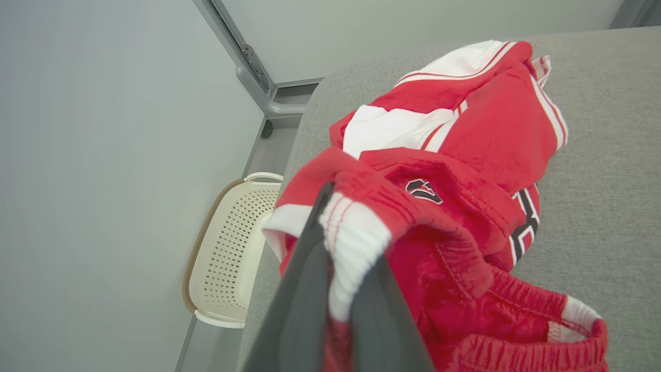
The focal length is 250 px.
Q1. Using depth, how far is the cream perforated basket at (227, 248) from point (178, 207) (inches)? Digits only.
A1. 5.5

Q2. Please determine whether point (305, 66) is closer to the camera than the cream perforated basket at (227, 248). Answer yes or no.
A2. no

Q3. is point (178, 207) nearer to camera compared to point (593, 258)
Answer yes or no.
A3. no

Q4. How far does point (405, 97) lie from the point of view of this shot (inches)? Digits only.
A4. 10.4

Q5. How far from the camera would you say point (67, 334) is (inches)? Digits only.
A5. 13.1

